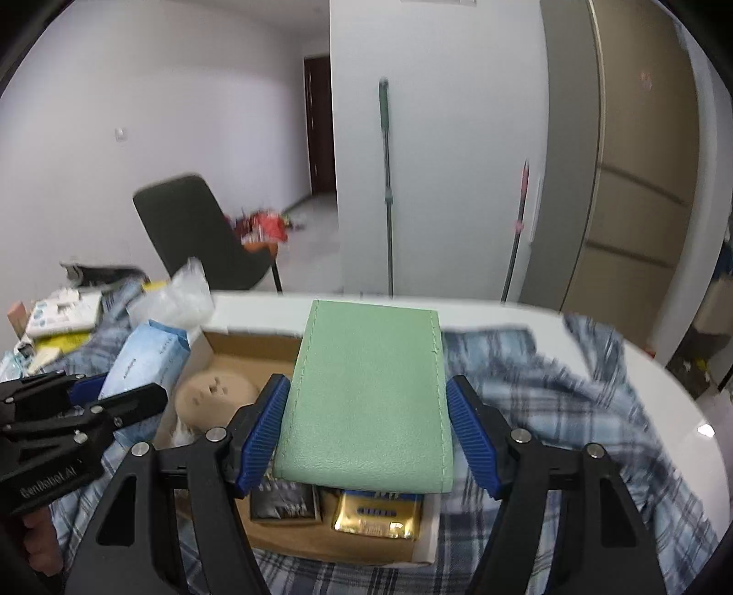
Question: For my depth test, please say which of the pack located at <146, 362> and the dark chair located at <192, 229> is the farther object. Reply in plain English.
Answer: In terms of distance to the camera, between the pack located at <146, 362> and the dark chair located at <192, 229> the larger belongs to the dark chair.

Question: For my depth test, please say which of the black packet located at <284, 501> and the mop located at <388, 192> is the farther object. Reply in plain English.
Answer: In terms of distance to the camera, between the black packet located at <284, 501> and the mop located at <388, 192> the larger belongs to the mop.

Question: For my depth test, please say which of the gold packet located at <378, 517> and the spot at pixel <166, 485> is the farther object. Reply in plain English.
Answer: In terms of distance to the camera, between the gold packet located at <378, 517> and the spot at pixel <166, 485> the larger belongs to the gold packet located at <378, 517>.

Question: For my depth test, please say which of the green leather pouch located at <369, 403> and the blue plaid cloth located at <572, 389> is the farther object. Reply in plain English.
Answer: In terms of distance to the camera, between the green leather pouch located at <369, 403> and the blue plaid cloth located at <572, 389> the larger belongs to the blue plaid cloth.

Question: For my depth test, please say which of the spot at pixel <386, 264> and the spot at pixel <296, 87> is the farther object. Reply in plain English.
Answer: In terms of distance to the camera, between the spot at pixel <386, 264> and the spot at pixel <296, 87> the larger belongs to the spot at pixel <296, 87>.

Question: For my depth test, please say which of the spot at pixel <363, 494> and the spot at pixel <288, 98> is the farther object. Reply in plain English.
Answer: In terms of distance to the camera, between the spot at pixel <363, 494> and the spot at pixel <288, 98> the larger belongs to the spot at pixel <288, 98>.

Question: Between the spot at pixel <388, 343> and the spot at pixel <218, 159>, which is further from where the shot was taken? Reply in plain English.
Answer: Comparing the spot at pixel <218, 159> with the spot at pixel <388, 343>, the object at greater depth is the spot at pixel <218, 159>.

